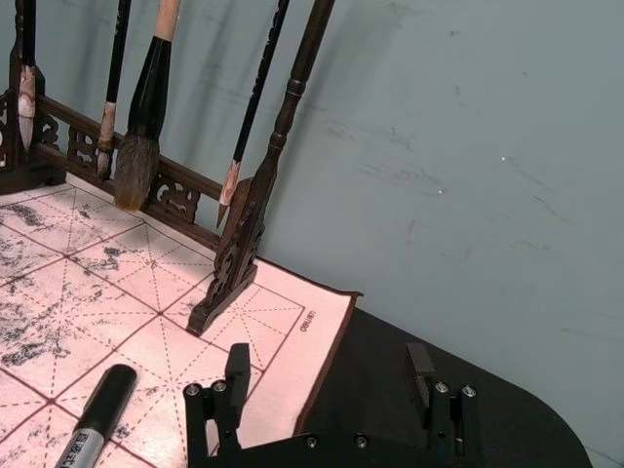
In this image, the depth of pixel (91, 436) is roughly 20 centimetres.
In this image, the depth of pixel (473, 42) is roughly 33 centimetres.
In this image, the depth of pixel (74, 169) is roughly 35 centimetres.
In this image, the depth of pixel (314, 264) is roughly 43 centimetres.
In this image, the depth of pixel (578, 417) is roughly 41 centimetres.
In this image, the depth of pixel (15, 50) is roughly 32 centimetres.
